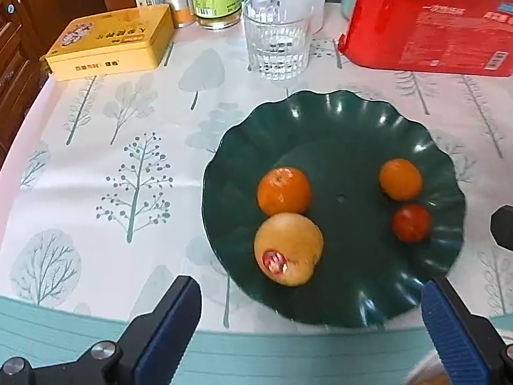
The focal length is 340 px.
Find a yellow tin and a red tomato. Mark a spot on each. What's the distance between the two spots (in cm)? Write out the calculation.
Yellow tin: pixel (111, 41), depth ≈ 37.3 cm
Red tomato: pixel (412, 222), depth ≈ 28.9 cm
Difference in the image plane ≈ 41.8 cm
Depth difference = 37.3 − 28.9 = 8.4 cm
Total distance = √(difference in the image plane² + depth difference²) = √(41.8² + 8.4²) = 42.6 cm
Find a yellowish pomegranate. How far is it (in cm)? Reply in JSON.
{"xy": [288, 242], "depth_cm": 24.8}
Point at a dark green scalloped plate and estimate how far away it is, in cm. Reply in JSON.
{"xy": [354, 126], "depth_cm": 35.9}
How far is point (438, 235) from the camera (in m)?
0.30
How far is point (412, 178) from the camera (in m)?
0.30
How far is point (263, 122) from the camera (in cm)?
34.4
